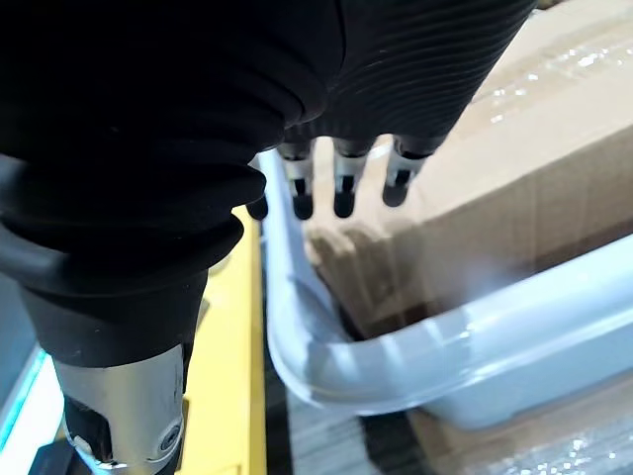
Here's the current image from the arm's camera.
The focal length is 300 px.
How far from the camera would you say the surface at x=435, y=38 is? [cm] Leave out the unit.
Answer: 6.1
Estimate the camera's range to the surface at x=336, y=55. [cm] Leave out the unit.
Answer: 5.8
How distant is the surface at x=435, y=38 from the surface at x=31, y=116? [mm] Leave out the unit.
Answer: 73
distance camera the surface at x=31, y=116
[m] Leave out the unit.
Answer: 0.041
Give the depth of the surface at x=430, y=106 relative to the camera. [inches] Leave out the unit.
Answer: 3.3
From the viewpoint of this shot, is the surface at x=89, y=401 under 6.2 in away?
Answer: Yes.
